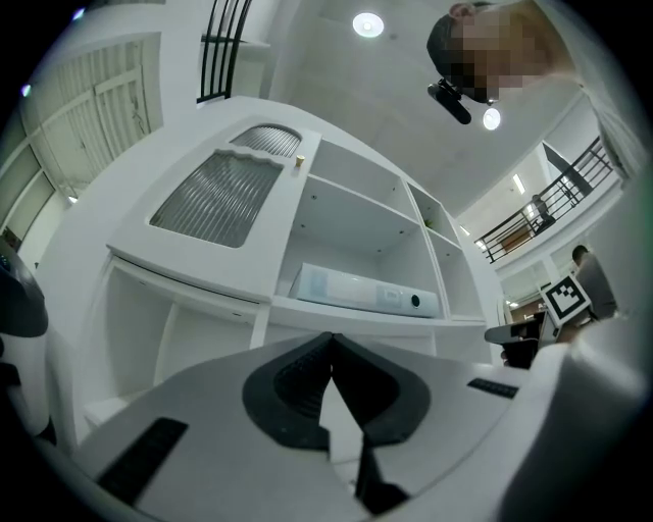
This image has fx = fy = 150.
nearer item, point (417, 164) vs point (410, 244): point (410, 244)
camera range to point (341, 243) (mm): 576
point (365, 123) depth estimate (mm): 2706
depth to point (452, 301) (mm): 530
